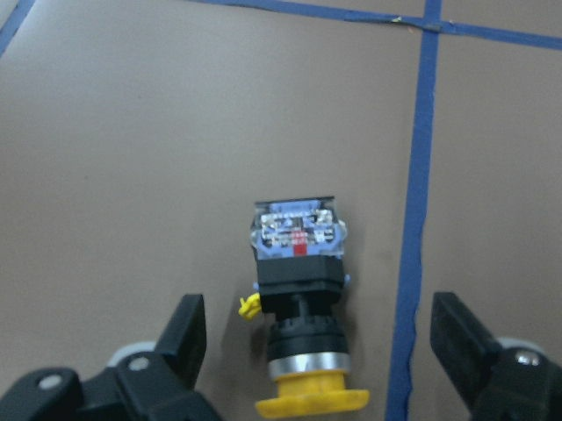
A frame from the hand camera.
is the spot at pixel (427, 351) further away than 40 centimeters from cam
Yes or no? no
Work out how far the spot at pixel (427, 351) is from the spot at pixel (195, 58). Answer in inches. Close to 7.6 inches.
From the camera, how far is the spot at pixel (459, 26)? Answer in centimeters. 24.0 centimeters or so.
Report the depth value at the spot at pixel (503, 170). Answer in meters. About 0.202 meters.
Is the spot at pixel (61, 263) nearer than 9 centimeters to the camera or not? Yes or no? no
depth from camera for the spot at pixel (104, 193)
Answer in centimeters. Around 19.9 centimeters.
